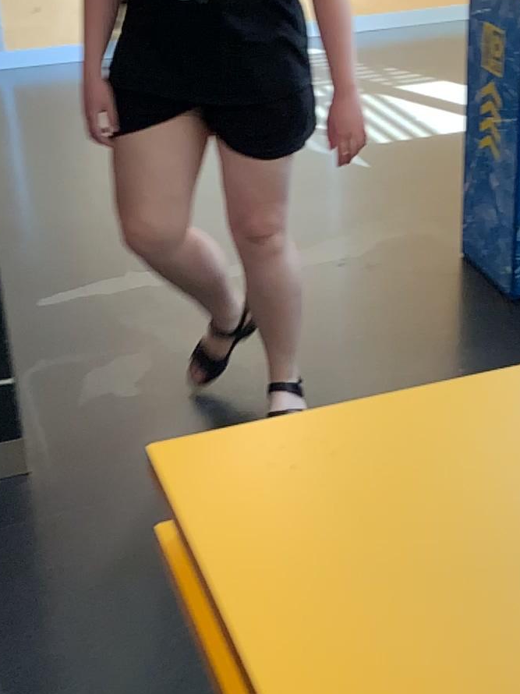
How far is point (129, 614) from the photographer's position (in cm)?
236

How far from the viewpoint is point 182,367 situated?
317 cm

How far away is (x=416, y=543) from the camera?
1.05m

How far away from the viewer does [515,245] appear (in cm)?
343

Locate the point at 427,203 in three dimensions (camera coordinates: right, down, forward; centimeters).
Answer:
(56, -48, 412)

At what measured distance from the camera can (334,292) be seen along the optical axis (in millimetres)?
3548

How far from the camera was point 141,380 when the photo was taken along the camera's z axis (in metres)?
3.14

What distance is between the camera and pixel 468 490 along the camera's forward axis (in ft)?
3.64

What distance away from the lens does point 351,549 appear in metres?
1.04

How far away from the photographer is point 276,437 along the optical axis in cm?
120
